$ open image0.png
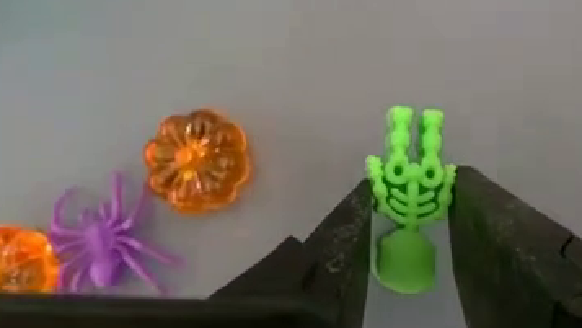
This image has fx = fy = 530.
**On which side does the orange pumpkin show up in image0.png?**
left

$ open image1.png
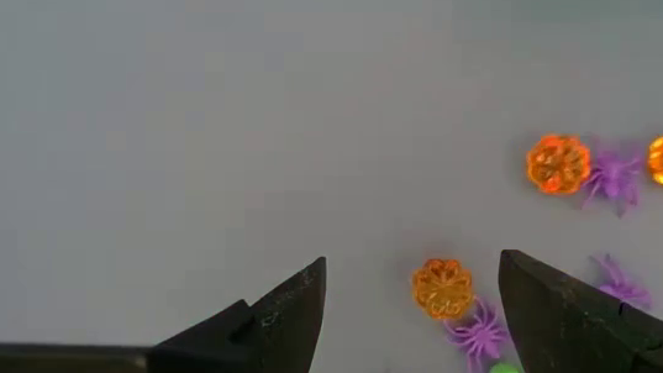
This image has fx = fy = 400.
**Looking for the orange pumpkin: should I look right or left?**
right

